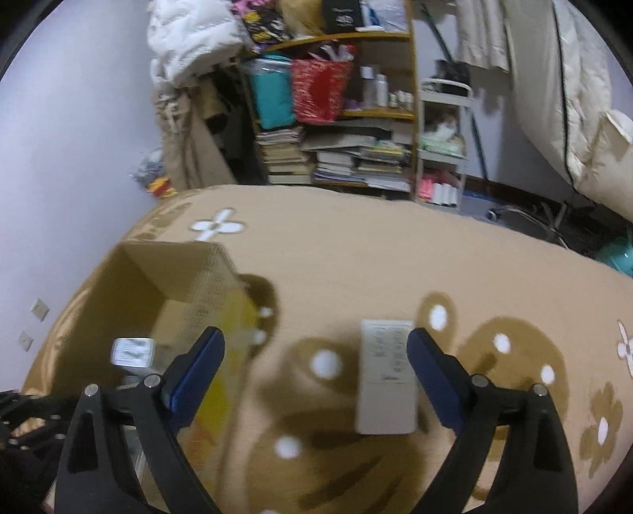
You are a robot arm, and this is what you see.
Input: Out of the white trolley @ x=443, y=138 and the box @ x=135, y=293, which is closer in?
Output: It looks like the box is nearer.
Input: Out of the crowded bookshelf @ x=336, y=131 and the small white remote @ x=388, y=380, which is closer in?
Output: It looks like the small white remote is nearer.
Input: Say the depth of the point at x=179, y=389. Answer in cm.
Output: Depth: 6.4 cm.
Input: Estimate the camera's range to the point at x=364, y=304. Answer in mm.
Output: 246 mm from the camera.
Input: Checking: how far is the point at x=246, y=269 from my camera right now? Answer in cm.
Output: Looks like 29.7 cm.
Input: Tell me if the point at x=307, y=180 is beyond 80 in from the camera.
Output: Nope.
